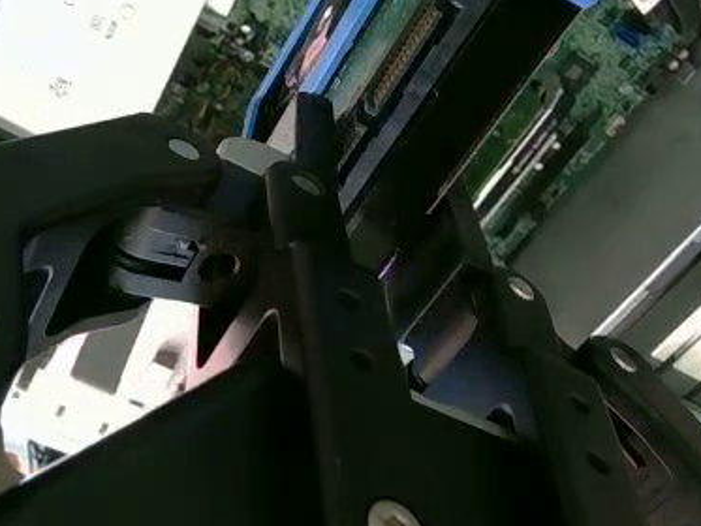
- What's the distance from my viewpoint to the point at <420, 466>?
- about 0.075 m
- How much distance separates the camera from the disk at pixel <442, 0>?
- about 0.126 m
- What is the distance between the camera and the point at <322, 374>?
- about 0.079 m
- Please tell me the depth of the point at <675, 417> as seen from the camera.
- about 0.112 m
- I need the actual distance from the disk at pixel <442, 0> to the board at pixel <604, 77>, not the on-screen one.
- about 0.354 m
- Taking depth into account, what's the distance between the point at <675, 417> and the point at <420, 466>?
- about 0.055 m
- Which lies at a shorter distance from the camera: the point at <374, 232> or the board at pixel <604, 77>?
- the point at <374, 232>
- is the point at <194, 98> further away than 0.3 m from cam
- yes
